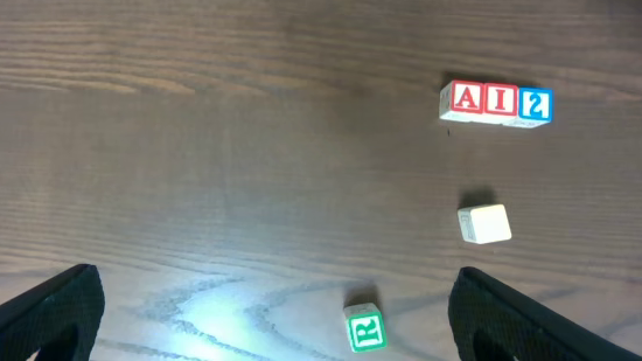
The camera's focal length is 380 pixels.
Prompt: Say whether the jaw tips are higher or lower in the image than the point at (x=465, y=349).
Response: higher

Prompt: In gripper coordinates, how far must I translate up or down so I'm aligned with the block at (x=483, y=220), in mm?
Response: down by 126 millimetres

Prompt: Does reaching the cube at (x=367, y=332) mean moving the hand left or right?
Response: right

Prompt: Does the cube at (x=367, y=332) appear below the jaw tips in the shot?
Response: yes

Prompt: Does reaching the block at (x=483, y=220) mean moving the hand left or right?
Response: right

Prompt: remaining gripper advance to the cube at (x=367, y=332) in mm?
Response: 147 millimetres

